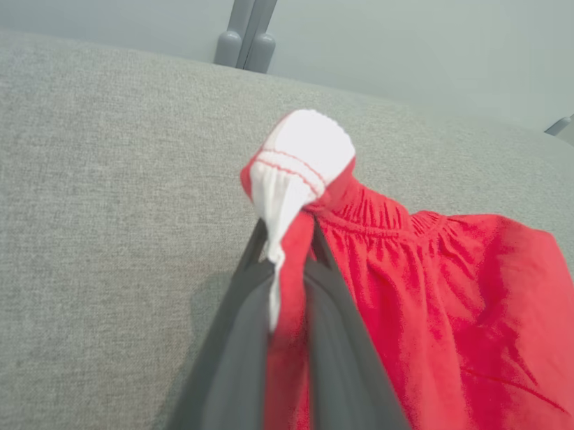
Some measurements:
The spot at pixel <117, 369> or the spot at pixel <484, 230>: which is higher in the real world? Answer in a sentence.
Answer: Of the spot at pixel <117, 369> and the spot at pixel <484, 230>, the spot at pixel <484, 230> is higher.
